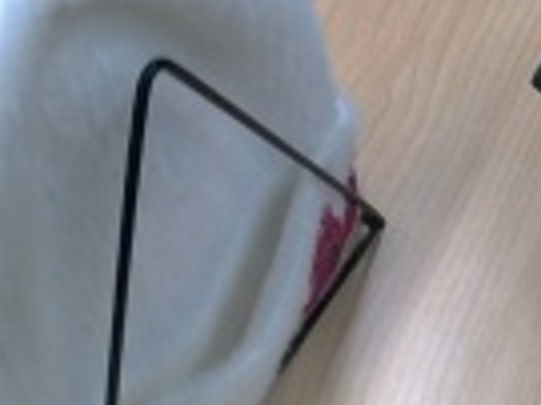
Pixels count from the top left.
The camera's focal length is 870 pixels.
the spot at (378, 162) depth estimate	15 in
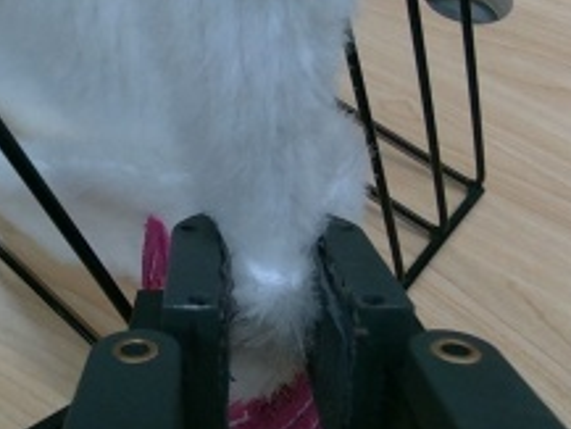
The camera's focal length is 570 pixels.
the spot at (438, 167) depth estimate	10 in
